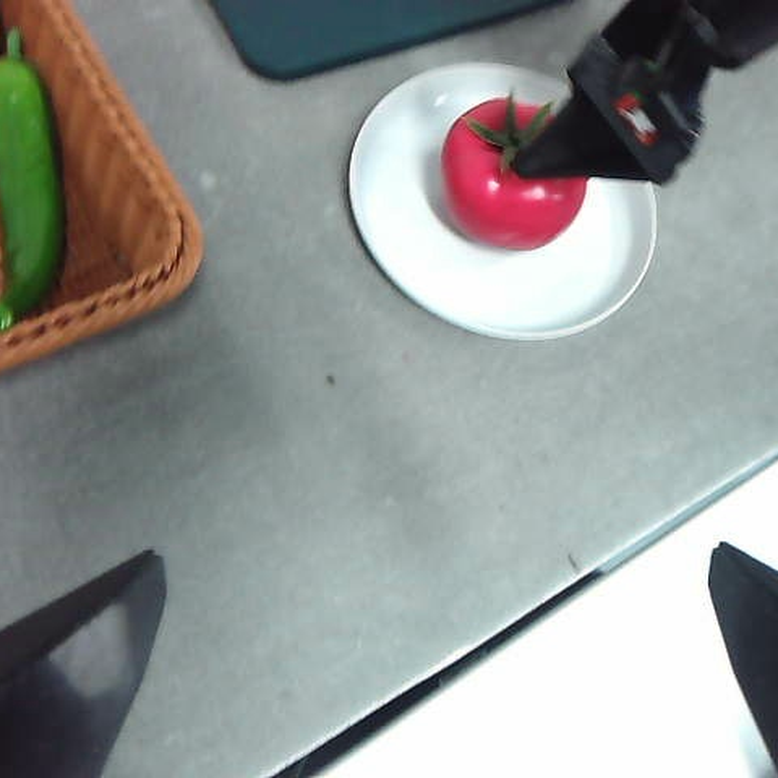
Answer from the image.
1. How far is the bright green pepper at (29, 193) displaced sideways from the gripper fingers? A rough figure will do.
Left by 20 cm.
2. Right or left: which way to slide the gripper toward the white plate at (555, 290)?
Right.
3. Along the gripper's axis, how far is the basket at (133, 230) ahead of the jaws? A rough figure will do.
26 cm.
4. if the hand moves 40 cm straight ahead, does it still fall short of the bright green pepper at (29, 193)
No.
5. From the wrist camera view, how far is the tomato at (501, 209) from the fingertips? A rough figure will do.
30 cm.
